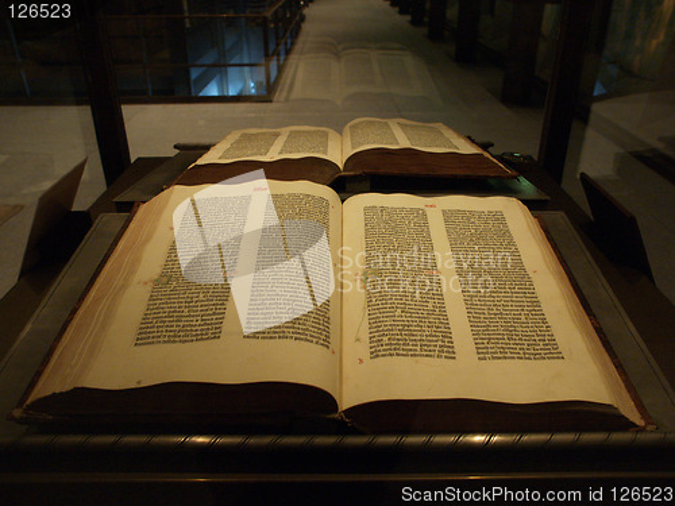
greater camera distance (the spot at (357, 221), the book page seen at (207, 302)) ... spot at (357, 221)
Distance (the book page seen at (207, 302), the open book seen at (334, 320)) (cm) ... 15.5
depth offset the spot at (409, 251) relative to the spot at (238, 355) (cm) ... 20.3
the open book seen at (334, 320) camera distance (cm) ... 76.1
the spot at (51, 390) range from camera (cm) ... 66.4
